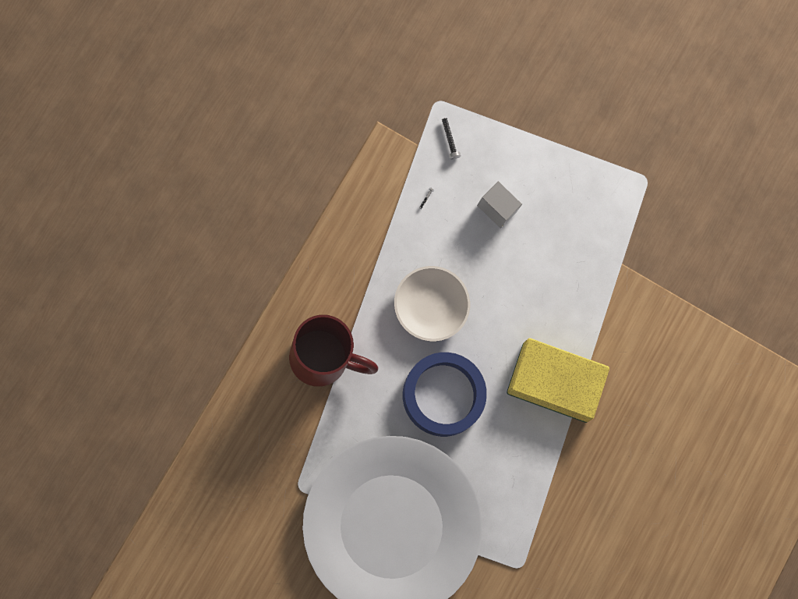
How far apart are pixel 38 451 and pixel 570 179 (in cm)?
119.2

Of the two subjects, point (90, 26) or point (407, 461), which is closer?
point (407, 461)

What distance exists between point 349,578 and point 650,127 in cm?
139.6

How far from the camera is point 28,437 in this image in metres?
2.934

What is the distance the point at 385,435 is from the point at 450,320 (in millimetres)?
165

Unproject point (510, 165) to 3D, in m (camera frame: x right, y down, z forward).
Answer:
(0.142, -0.171, 2.184)

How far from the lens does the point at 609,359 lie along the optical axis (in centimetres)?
215.1

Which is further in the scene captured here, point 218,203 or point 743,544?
point 218,203

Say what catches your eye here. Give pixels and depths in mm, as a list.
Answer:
- plate (392,522): 2076 mm

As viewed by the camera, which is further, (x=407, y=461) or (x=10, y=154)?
(x=10, y=154)

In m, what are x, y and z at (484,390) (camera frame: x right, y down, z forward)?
(0.105, 0.111, 2.099)

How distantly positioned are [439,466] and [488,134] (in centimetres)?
43.2

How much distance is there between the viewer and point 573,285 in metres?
2.163

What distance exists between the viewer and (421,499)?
6.841 feet

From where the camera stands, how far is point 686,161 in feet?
10.377

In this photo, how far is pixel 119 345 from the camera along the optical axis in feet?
9.784

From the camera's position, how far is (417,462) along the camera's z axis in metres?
2.085

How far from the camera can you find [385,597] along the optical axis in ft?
6.723
